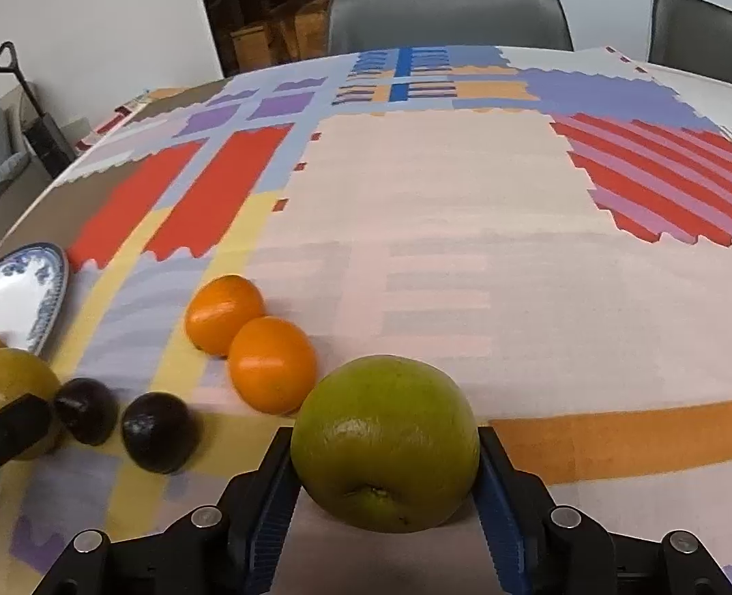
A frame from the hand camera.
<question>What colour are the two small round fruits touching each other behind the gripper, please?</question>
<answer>Orange</answer>
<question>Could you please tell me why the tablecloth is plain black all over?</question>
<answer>The tablecloth isn't plain black; it has a colourful pattern of stripes and blocks.</answer>
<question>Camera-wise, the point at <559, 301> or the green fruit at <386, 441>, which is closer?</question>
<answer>The green fruit at <386, 441>.</answer>
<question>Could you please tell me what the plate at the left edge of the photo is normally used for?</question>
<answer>Serving or holding food</answer>
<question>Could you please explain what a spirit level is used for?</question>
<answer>A spirit level is used to check whether a surface is perfectly horizontal or vertical.</answer>
